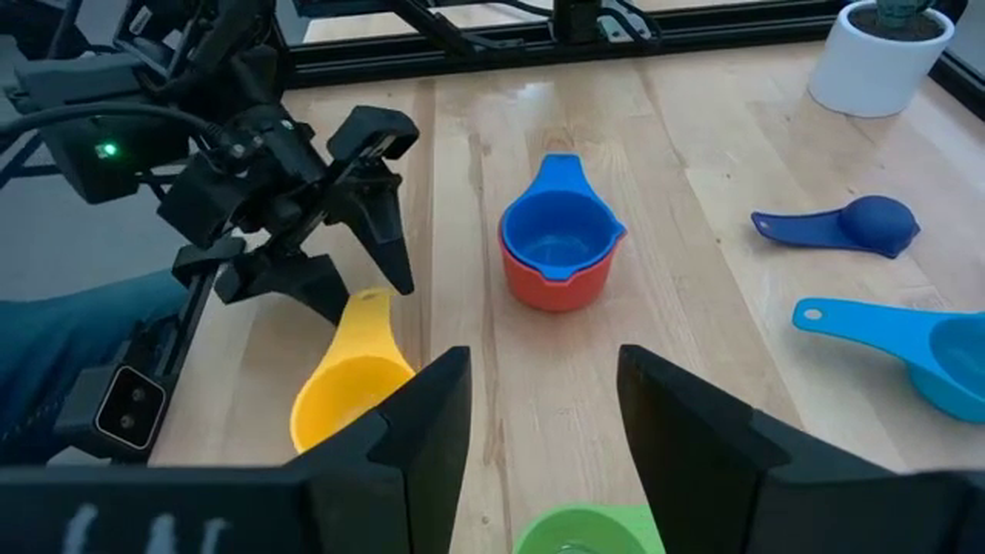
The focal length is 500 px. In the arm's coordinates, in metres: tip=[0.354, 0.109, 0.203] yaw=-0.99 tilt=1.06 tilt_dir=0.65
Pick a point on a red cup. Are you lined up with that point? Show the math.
Red cup: pixel (542, 290)
Going straight down, the gripper lands: below the image
Offset right in the image ≈ 0.000 m
Offset up in the image ≈ 0.159 m
Image right, in the arm's axes = (cos(yaw), sin(yaw)) = (cos(-0.99), sin(-0.99)) = (0.549, -0.836)
Image up, in the arm's axes = (-sin(yaw), cos(yaw)) = (0.836, 0.549)
Move = offset right × image right + offset up × image up = 0.000 × (0.549, -0.836) + 0.159 × (0.836, 0.549) = (0.133, 0.087) m
New position = tip + move = (0.354, 0.109) + (0.133, 0.087) = (0.487, 0.196) m
Length of the move = √(0.133² + 0.087²) = 0.159 m
Lined up (within 0.02 m)? 0.159 ≥ 0.02, so no
